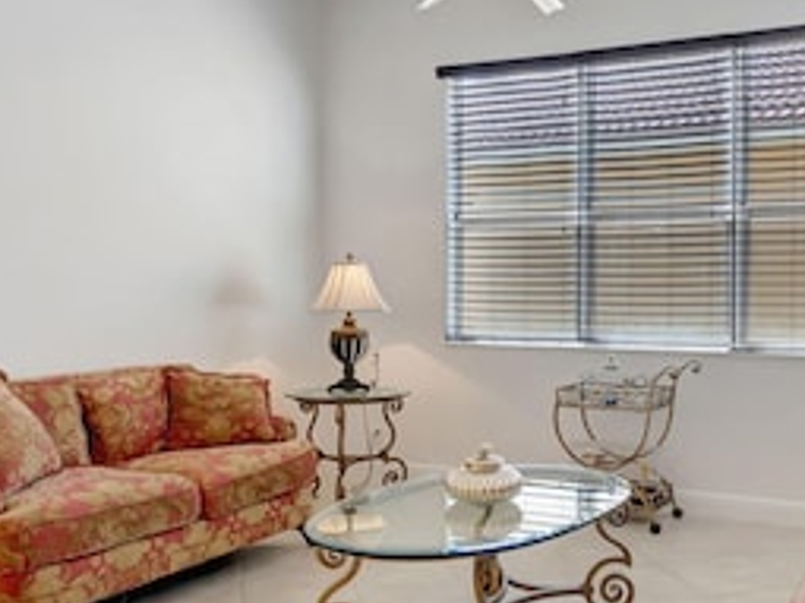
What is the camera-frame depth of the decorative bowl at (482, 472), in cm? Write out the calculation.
Edges: (456, 501), (509, 463)
True span across the line of sight ≈ 21.2 cm
Span in the image = √((509 − 456)² + (501 − 463)²) = 65 px
Focal length ≈ 950 px
Depth = focal length × true span ÷ span in the image = 950 × 21.2 ÷ 65 = 309.8 cm
